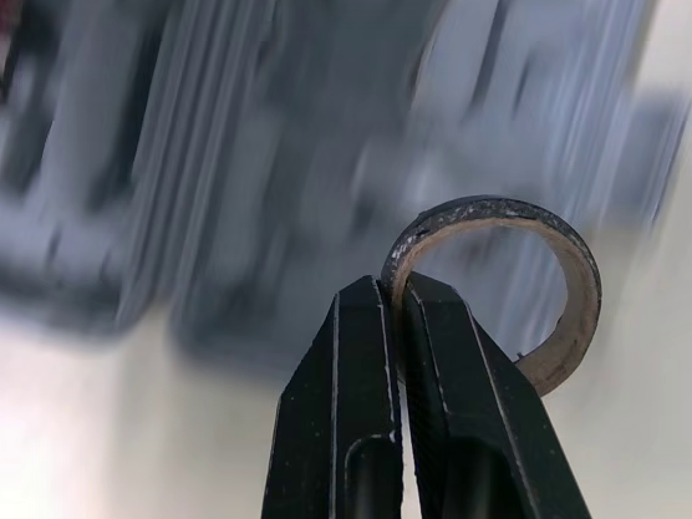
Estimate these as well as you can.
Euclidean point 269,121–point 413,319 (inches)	4
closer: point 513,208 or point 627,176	point 513,208
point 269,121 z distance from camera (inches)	6
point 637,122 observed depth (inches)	6
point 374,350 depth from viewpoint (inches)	3
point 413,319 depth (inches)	3
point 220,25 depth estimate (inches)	6
